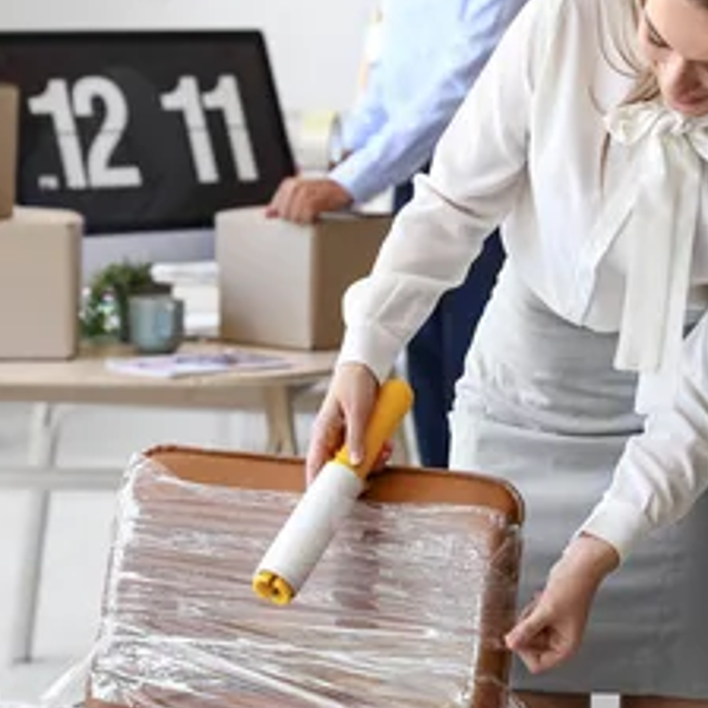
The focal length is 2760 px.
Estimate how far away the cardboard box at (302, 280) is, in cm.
392.2
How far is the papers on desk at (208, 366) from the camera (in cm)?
379.1
